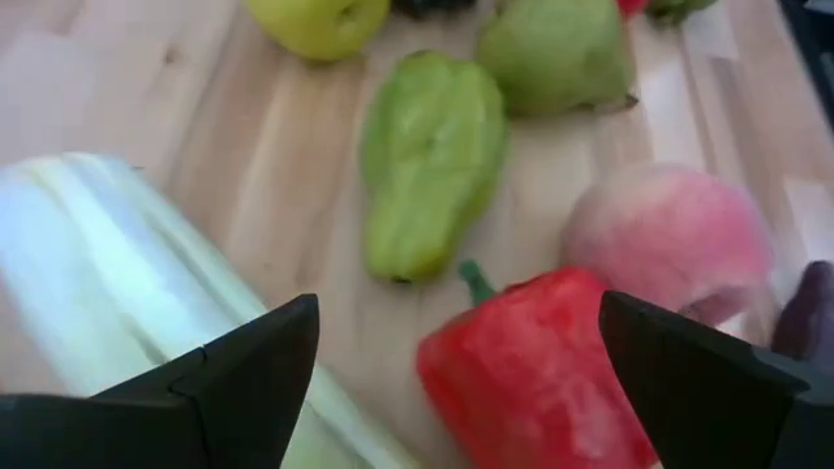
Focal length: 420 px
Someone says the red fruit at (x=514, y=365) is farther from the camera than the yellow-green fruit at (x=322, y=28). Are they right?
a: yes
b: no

b

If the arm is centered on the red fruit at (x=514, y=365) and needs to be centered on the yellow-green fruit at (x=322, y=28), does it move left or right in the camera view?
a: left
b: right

a

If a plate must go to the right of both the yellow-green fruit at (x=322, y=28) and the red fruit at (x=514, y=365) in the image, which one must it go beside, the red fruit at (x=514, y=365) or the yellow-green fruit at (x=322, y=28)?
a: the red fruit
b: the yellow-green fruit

a

